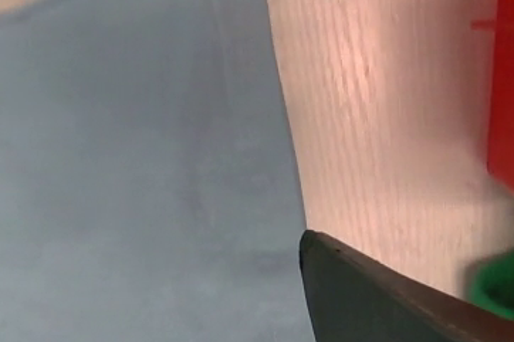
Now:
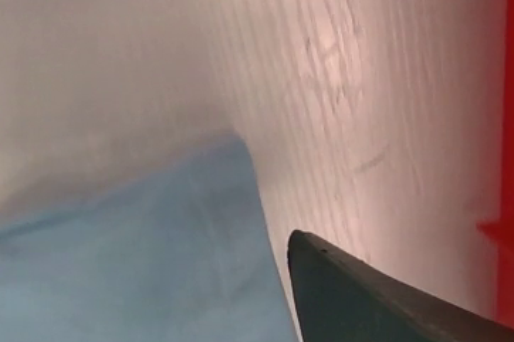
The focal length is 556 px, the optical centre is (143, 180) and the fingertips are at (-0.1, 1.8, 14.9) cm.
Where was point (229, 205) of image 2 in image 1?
[238, 7]
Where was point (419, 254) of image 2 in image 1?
[417, 64]
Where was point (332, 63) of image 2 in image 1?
out of view
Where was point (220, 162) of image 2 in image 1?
out of view
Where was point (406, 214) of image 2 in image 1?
[406, 22]
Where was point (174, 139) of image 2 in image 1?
out of view
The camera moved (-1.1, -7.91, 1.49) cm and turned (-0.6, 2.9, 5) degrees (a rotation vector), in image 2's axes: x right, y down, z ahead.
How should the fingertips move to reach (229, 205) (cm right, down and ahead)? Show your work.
In image 1: (238, 7)
Lens distortion: small
Corrected for the turn = (238, 7) rotated by (0.6, -2.9, -5) degrees = (194, -5)
Shift in y = -5 - 205 = -210 px
Pixels from centre = -5 - 180 = -185 px
Depth = (focal length * move down - pixels from centre * move ahead) / shift = (556 * (-7.91) - (-185) * 1.49) / (-210) = (-4397.96 - (-275.65)) / (-210) = -4122.31 / (-210) = 19.6 cm
Right of the camera = (x - centre x) * depth / focal length = (229 - 143) * 19.6 / 556 = 3.0 cm
Down from the camera = (y - centre y) * depth / focal length = (205 - 180) * 19.6 / 556 = 0.9 cm
From the fingertips = (right, down, depth) - fingertips = (3.0, 0.9, 19.6) - (-0.1, 1.8, 14.9) = (3.1, -0.9, 4.7) cm
If I closed now, would that point be between the fingertips? no
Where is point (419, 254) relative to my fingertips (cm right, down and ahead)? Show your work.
In image 1: (417, 64)
Lens distortion: small
Corrected for the turn = (417, 64) rotated by (0.6, -2.9, -5) degrees = (372, 39)
Shift in y = 39 - 254 = -215 px
Pixels from centre = 39 - 180 = -141 px
Depth = (focal length * move down - pixels from centre * move ahead) / shift = (556 * (-7.91) - (-141) * 1.49) / (-215) = (-4397.96 - (-210.09)) / (-215) = -4187.87 / (-215) = 19.5 cm
Right of the camera = (x - centre x) * depth / focal length = (419 - 143) * 19.5 / 556 = 9.7 cm
Down from the camera = (y - centre y) * depth / focal length = (254 - 180) * 19.5 / 556 = 2.6 cm
From the fingertips = (right, down, depth) - fingertips = (9.7, 2.6, 19.5) - (-0.1, 1.8, 14.9) = (9.8, 0.8, 4.6) cm
If I closed now, would that point be between the fingertips? no
